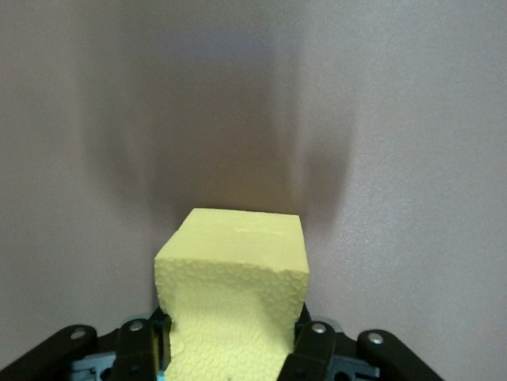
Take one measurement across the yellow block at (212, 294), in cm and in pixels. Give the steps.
True size ≈ 5.6 cm
Edge pixels: (158, 294), (305, 294)
Size in the image = 305 − 158 = 147 px
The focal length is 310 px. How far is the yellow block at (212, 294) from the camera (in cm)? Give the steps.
Distance = focal length × true size ÷ size in the image = 310 × 5.6 ÷ 147 = 11.8 cm
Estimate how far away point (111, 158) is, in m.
0.176
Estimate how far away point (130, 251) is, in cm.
19.3
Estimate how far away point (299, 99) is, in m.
0.152
